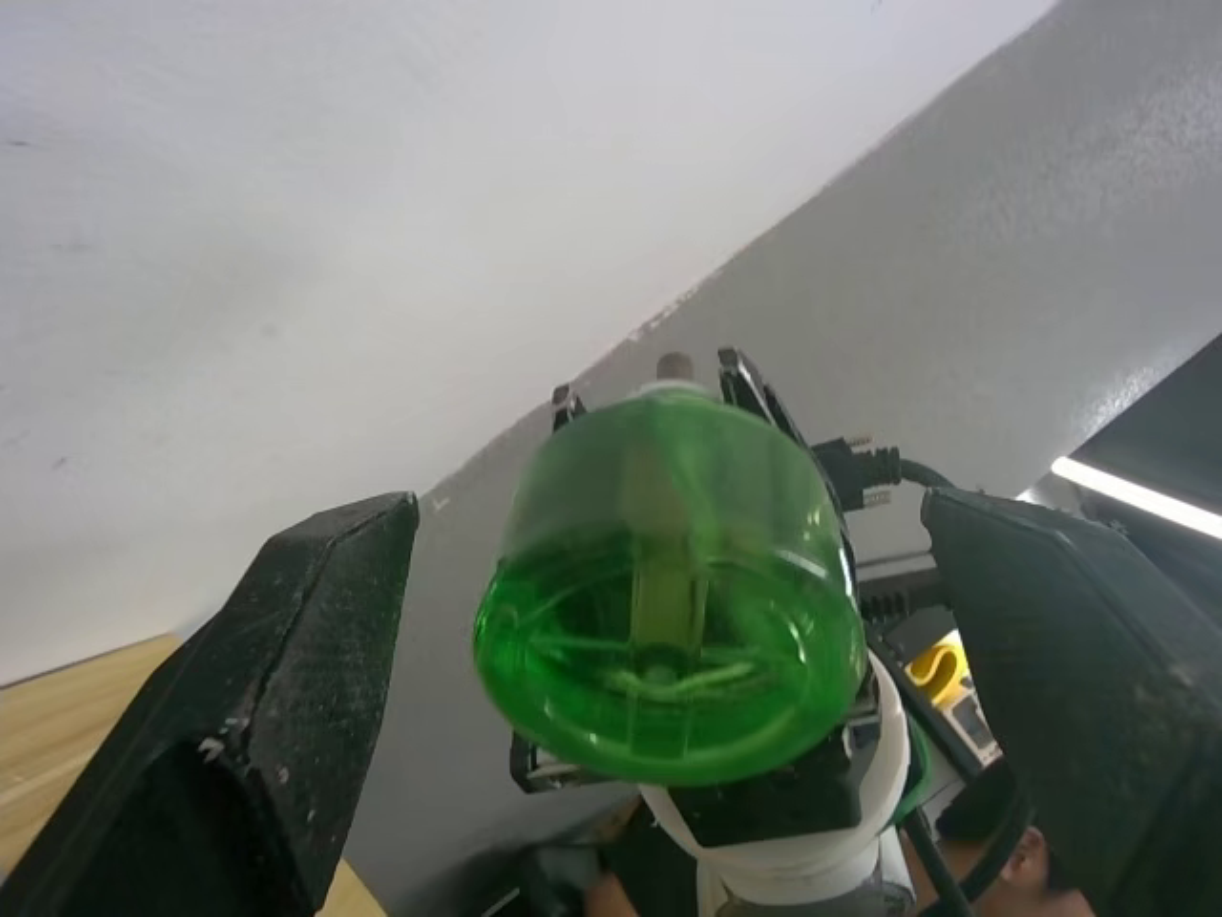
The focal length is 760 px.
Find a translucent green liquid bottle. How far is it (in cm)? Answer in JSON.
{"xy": [669, 625], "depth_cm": 8.6}
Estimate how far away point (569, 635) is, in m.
0.087
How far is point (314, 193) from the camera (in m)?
0.251
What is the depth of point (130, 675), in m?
0.469
